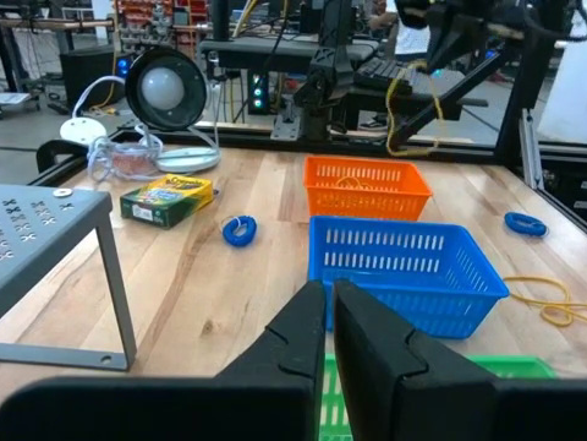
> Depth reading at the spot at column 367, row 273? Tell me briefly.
About 0.401 m.
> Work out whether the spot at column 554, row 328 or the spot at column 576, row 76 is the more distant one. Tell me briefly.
The spot at column 576, row 76 lies farther out.
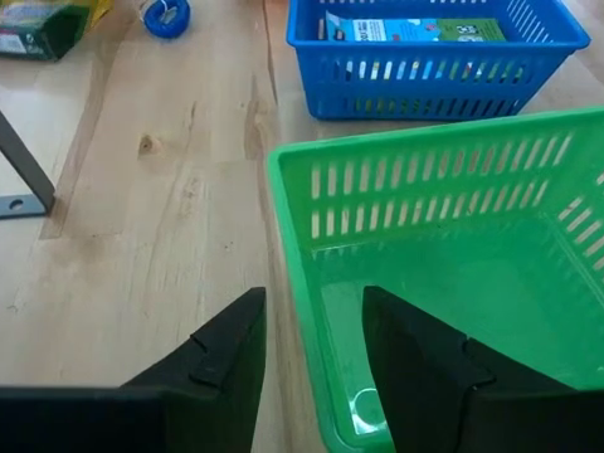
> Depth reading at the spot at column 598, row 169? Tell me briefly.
About 0.182 m.
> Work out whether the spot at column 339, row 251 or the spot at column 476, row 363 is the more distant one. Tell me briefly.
The spot at column 339, row 251 lies farther out.
